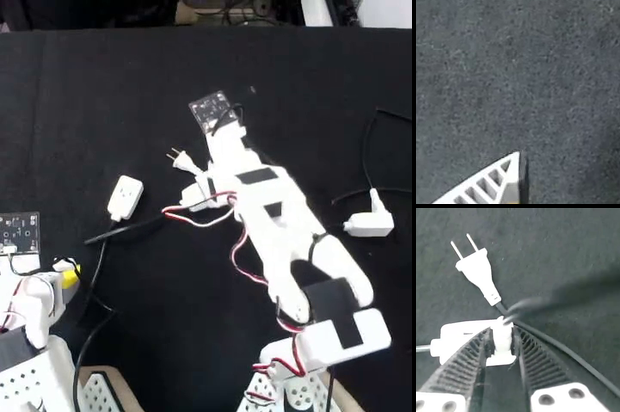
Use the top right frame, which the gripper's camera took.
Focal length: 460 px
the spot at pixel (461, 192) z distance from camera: 11.1 centimeters
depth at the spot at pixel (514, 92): 16.3 centimeters
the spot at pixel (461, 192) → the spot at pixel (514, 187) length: 1.4 centimeters
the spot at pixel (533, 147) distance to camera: 15.8 centimeters
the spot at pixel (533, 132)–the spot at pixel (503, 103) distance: 1.5 centimeters
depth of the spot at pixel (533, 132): 15.9 centimeters
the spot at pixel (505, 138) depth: 16.1 centimeters
